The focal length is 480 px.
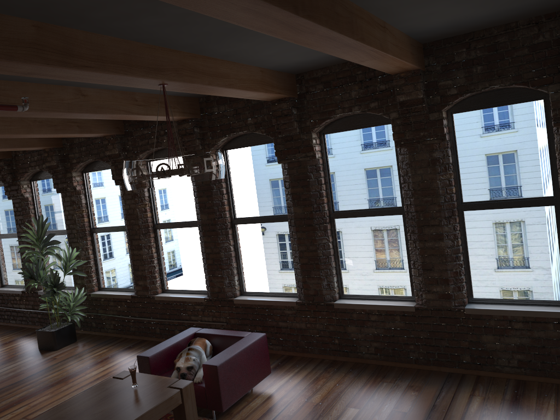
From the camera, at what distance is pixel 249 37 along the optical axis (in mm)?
3822

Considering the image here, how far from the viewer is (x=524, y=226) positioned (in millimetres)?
4733

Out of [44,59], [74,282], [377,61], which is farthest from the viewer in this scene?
[74,282]

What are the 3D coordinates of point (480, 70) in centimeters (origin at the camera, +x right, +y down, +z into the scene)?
(190, -111, 460)

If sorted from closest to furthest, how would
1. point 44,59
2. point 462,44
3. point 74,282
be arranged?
point 44,59 → point 462,44 → point 74,282

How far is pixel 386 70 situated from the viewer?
4556 mm

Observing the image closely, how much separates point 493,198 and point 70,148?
20.7 feet

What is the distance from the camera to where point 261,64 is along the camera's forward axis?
4.84 m

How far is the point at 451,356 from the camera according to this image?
5.05 m

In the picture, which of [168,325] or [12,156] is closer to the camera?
[168,325]

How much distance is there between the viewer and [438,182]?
4.95 metres

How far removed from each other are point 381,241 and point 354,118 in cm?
143

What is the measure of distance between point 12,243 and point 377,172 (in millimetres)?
7403

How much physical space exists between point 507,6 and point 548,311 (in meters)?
2.79

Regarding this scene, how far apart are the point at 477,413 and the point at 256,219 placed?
3.31 m

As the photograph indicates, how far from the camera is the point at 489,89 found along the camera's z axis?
4666 millimetres

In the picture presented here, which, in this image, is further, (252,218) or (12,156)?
(12,156)

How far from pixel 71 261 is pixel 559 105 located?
680 cm

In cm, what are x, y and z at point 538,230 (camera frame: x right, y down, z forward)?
(250, 41, 467)

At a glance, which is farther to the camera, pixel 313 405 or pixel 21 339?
pixel 21 339

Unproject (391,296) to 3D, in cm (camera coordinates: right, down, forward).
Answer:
(127, 123, 550)

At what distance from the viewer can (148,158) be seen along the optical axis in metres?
3.55

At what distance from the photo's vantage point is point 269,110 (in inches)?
230
